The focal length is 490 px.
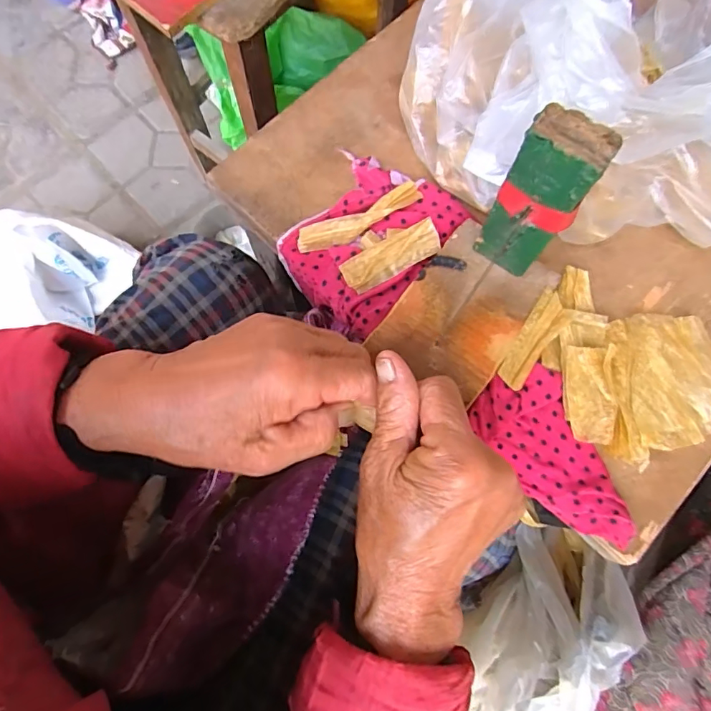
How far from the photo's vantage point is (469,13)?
28.7cm

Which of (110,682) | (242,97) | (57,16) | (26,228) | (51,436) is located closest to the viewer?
(51,436)

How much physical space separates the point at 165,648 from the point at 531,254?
318 mm

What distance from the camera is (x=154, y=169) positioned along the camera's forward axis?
900mm

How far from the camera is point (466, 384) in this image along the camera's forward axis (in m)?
0.31

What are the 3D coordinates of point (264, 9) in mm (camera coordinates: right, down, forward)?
(-84, -321, 452)

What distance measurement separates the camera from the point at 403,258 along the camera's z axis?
1.100ft

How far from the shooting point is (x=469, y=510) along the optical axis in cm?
20.9

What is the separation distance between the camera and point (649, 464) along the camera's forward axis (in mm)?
312

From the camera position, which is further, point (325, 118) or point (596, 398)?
point (325, 118)

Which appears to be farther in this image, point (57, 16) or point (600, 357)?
point (57, 16)

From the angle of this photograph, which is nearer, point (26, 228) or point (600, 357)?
point (600, 357)

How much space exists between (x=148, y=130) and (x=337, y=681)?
39.27 inches

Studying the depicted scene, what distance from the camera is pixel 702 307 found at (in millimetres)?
341

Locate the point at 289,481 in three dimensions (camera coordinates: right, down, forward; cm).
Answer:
(-4.6, 8.7, 33.5)

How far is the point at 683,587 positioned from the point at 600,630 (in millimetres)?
101

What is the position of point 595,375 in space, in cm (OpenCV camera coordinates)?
(15.2, 1.2, 30.7)

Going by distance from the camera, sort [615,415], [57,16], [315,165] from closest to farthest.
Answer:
[615,415] < [315,165] < [57,16]

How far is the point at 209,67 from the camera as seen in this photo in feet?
2.42

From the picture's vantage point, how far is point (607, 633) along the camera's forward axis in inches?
14.61

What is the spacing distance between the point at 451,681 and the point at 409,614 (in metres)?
0.03

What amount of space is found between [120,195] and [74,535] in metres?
0.72

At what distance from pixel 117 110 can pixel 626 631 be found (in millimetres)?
1106
